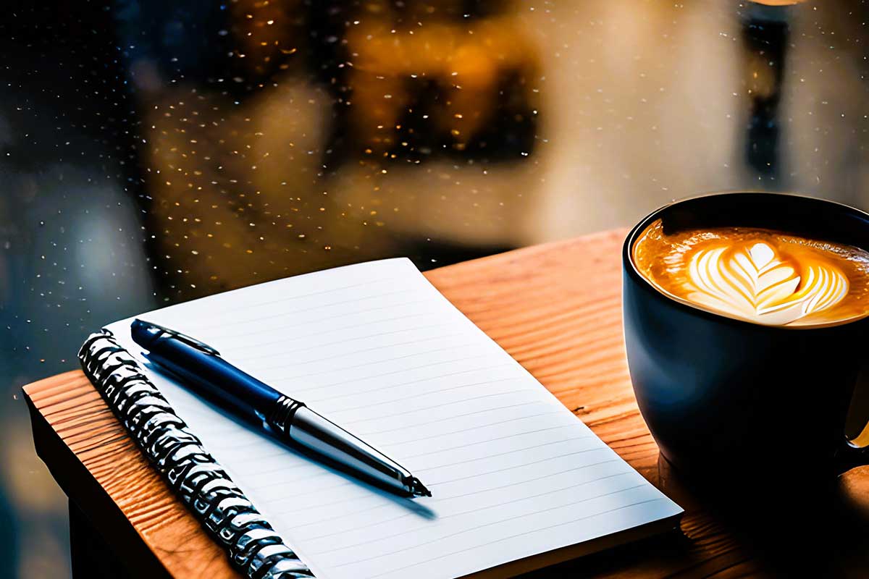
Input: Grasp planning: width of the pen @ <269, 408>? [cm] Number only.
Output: 1.4
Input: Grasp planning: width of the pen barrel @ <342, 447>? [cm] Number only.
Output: 1.1
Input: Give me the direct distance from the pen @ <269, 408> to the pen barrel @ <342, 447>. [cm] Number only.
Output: 3.4
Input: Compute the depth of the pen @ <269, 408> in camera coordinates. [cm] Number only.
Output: 51.7
